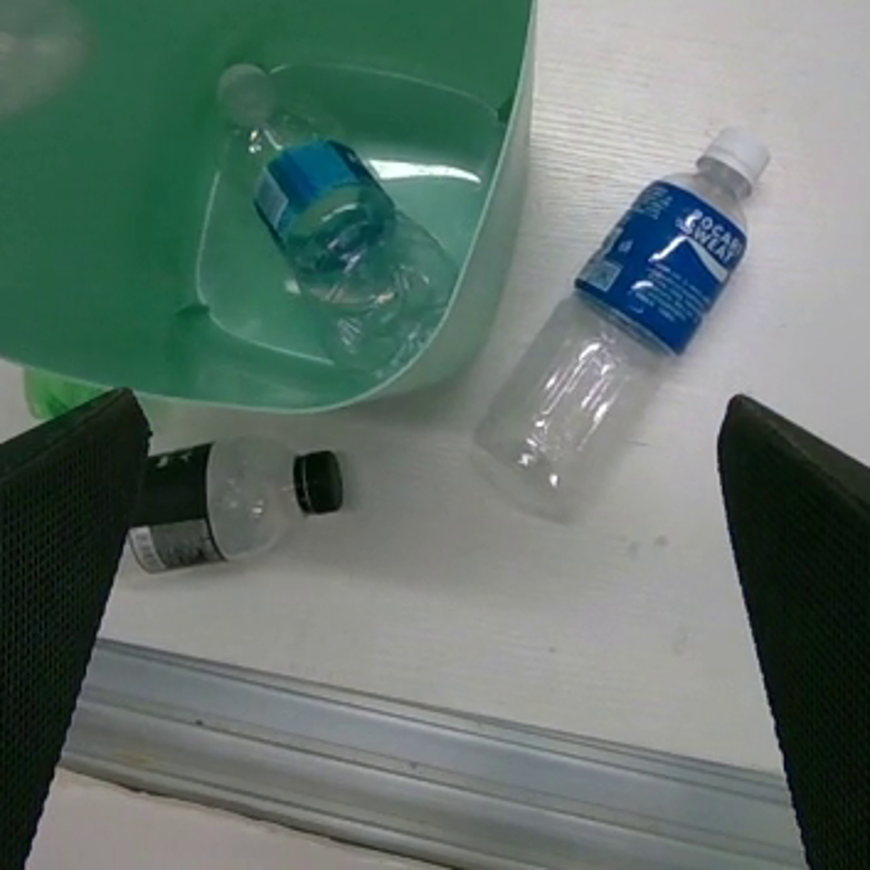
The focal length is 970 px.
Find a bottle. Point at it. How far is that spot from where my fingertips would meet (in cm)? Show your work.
Where the fingertips would meet: at (427, 411), depth ≈ 14.9 cm
Bottle: at (646, 289), depth ≈ 46.6 cm
Forward = object depth − fingertip depth = 46.6 − 14.9 = 31.7 cm
Right of the fingertips ≈ 9.2 cm
Down from the fingertips ≈ -2.3 cm
Total distance = √(forward² + right² + down²) = √(31.7² + 9.2² + (-2.3)²) = 33.1 cm
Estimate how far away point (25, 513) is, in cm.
11.1
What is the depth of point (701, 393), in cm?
51.8
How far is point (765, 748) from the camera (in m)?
0.497
